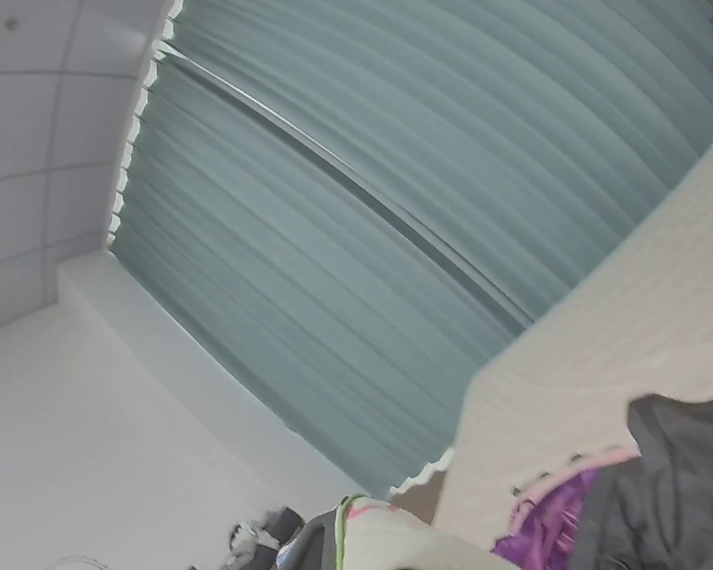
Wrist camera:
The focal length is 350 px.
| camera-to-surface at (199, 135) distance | 1.85 metres |
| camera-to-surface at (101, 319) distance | 2.05 metres |
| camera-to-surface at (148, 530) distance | 1.54 metres |
